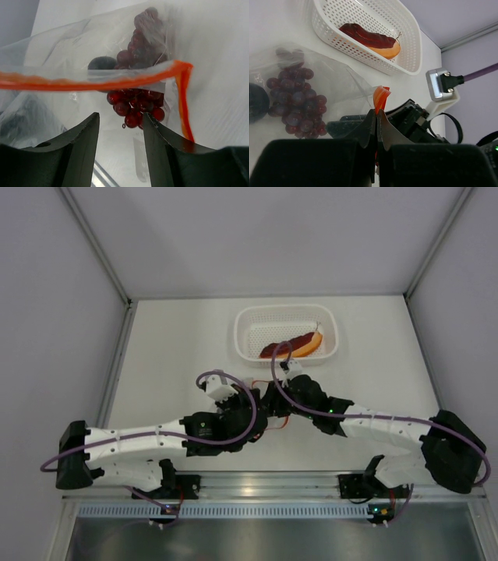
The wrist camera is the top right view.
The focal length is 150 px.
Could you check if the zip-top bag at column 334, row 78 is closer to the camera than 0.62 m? yes
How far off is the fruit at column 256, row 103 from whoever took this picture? roughly 0.243 m
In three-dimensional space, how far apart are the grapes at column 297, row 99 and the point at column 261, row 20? roughly 0.167 m
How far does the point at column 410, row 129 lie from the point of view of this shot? roughly 0.173 m
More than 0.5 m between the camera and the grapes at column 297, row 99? no
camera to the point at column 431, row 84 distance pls roughly 0.187 m
